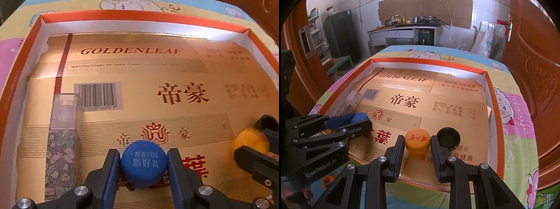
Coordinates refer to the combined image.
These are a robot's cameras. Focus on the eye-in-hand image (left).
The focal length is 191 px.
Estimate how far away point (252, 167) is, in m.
0.118
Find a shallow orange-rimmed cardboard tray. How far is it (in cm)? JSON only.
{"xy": [14, 87], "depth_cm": 12.8}
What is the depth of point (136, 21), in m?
0.220
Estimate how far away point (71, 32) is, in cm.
21.2
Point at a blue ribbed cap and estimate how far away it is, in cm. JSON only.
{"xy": [144, 163], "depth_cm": 10.8}
